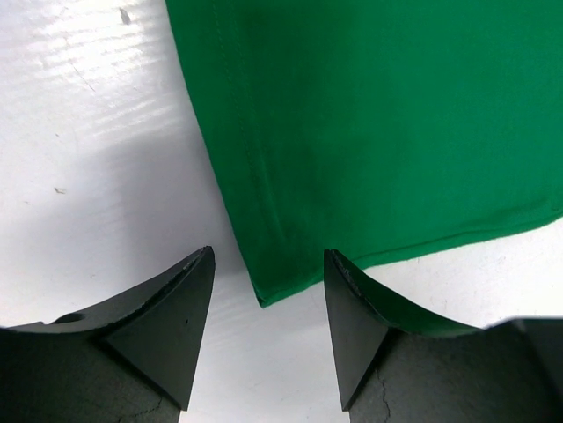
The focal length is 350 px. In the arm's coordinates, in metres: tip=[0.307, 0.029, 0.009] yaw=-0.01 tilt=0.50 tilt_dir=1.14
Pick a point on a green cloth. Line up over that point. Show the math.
Green cloth: at (383, 131)
Spot straight below the gripper: (264, 249)
Offset right in the image ~ 0.050 m
Offset up in the image ~ 0.051 m
Image right, in the arm's axes = (cos(yaw), sin(yaw)) = (cos(-0.01), sin(-0.01)) = (1.000, -0.010)
Image up, in the arm's axes = (-sin(yaw), cos(yaw)) = (0.010, 1.000)
Move = offset right * image right + offset up * image up = 0.050 * (1.000, -0.010) + 0.051 * (0.010, 1.000) = (0.051, 0.050) m
Goal = tip + move = (0.307, 0.029) + (0.051, 0.050) = (0.358, 0.079) m
Distance to move = sqrt(0.051**2 + 0.050**2) = 0.071 m
Lined up before the move (within 0.02 m)? 0.071 >= 0.02, so no
